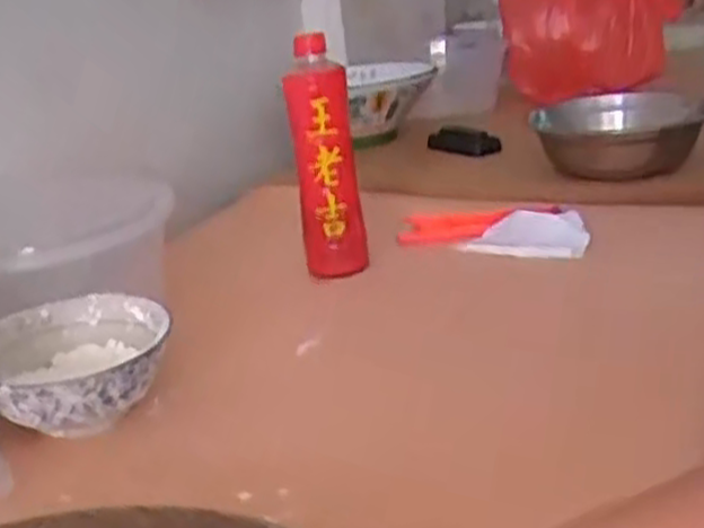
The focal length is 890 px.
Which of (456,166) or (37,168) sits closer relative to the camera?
(37,168)

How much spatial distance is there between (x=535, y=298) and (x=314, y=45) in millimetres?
316

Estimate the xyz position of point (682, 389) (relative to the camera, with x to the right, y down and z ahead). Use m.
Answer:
(0.322, 0.123, 0.885)

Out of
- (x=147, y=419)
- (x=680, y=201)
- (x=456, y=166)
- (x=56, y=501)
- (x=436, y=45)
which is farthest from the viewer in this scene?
(x=436, y=45)

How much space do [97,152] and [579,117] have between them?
587 millimetres

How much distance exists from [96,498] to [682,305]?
608 millimetres

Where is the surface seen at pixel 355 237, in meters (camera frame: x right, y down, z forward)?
(0.004, -0.026, 0.863)

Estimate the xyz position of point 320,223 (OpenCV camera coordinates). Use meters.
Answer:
(-0.030, -0.039, 0.865)

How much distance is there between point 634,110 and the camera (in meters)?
1.11

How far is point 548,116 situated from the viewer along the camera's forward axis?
107.3 cm

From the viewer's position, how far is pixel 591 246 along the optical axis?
872mm

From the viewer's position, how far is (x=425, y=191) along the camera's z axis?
109.5cm

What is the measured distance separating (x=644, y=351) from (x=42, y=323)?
561 millimetres

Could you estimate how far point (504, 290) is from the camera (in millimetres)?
854

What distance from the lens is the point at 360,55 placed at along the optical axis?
5.616 feet

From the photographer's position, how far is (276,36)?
1103mm

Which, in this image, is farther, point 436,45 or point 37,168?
point 436,45

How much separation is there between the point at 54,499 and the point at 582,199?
67.5 cm

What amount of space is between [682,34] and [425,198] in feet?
2.84

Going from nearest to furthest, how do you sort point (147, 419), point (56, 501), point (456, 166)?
point (56, 501) < point (147, 419) < point (456, 166)

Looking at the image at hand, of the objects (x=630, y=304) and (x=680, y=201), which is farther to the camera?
(x=680, y=201)

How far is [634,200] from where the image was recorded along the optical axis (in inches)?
38.24

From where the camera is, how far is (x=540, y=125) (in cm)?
104.3
